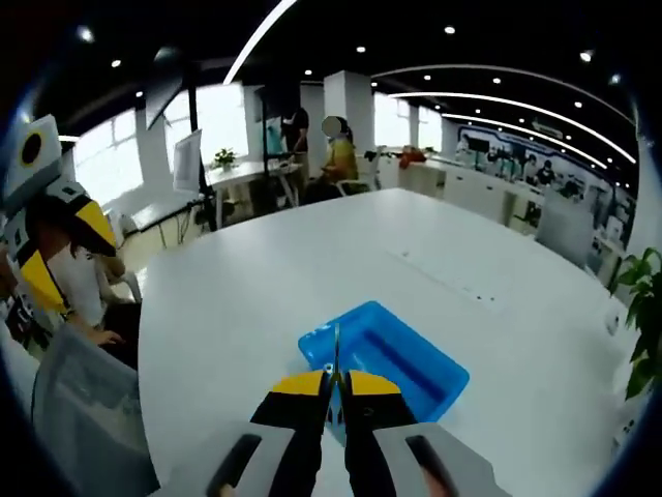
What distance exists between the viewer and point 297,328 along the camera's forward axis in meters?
0.322

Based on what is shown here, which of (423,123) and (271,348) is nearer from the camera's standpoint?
(271,348)

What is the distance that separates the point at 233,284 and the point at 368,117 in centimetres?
435.5

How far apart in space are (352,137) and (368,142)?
2586mm

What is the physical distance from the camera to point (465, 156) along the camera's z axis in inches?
161.36

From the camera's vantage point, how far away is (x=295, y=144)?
2229 millimetres

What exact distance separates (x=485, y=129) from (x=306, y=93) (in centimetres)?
486.2

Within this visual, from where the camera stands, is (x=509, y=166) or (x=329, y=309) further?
(x=509, y=166)

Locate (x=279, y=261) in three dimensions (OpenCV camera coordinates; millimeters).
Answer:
(-123, -8, 488)

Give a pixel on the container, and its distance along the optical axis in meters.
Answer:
[388, 362], 0.264 meters

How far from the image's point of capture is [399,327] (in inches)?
10.29

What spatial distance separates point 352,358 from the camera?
27.3 cm

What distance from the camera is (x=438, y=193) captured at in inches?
134.16

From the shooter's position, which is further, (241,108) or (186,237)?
(241,108)

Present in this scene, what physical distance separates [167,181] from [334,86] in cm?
355.6

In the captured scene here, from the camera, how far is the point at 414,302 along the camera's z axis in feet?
1.193

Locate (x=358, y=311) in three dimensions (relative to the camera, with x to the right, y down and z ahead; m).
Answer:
(0.033, 0.062, 0.288)

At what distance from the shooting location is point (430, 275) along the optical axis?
43.0cm
